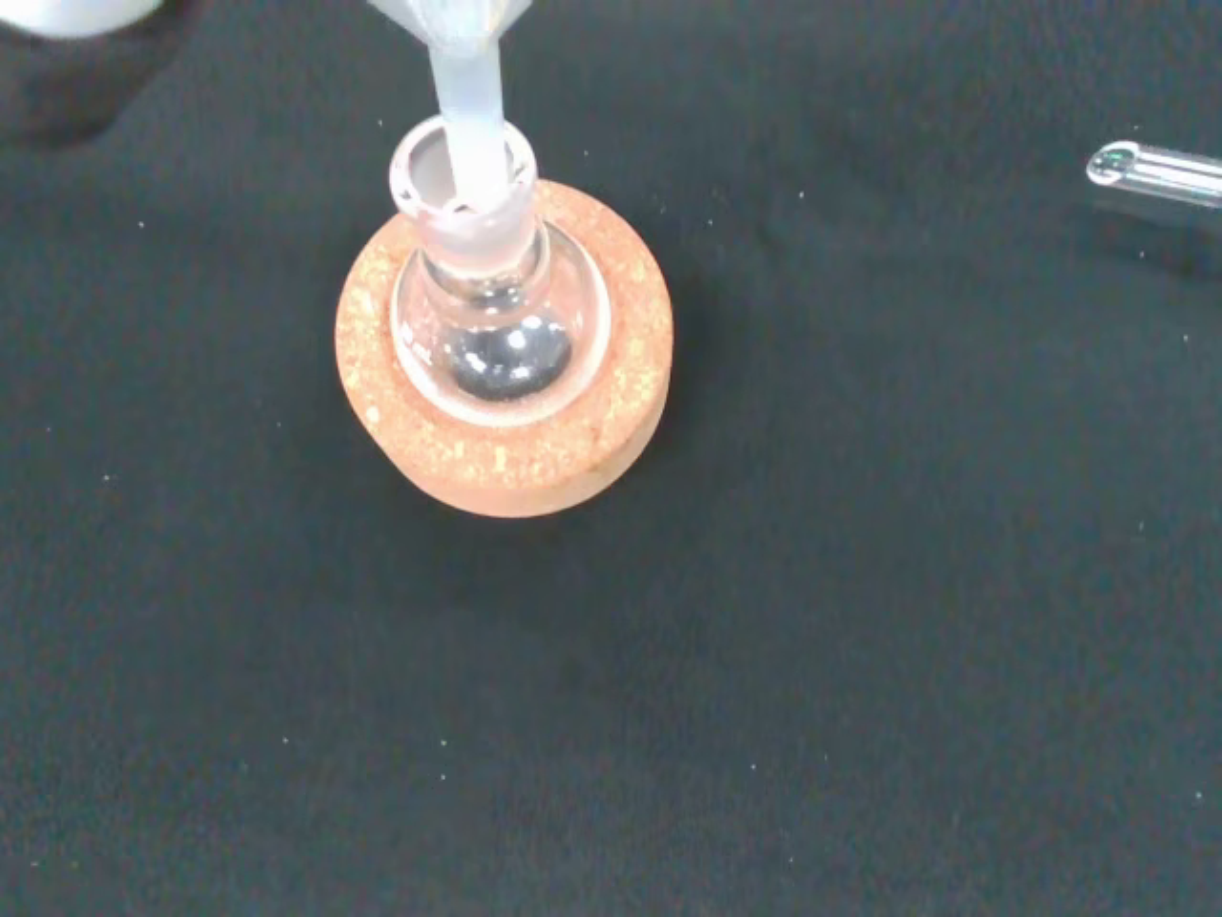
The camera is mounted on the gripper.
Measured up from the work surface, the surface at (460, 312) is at 53 mm.
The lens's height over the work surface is 280 mm.
